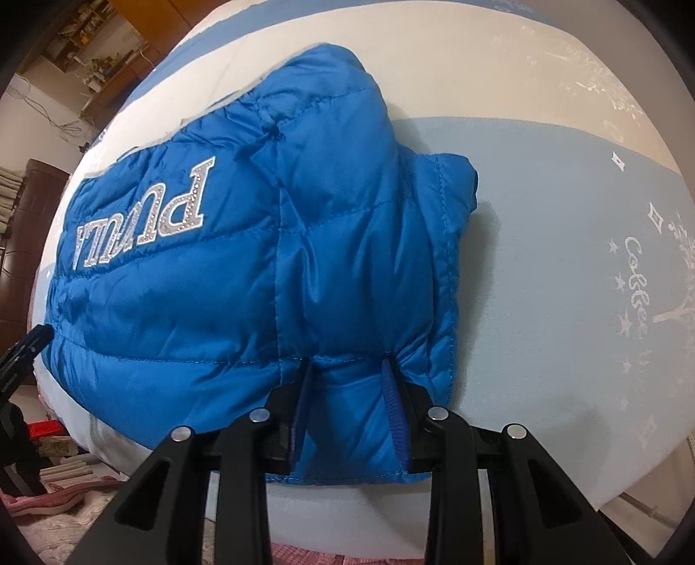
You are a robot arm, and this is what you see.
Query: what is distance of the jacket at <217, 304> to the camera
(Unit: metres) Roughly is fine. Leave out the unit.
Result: 0.11
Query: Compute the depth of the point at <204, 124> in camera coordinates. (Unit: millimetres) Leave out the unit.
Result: 146
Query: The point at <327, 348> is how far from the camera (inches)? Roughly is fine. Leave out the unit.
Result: 4
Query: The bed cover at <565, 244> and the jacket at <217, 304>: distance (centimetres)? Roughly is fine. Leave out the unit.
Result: 19
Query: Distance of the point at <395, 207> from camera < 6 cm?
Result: no
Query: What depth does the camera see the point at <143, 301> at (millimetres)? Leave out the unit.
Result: 115
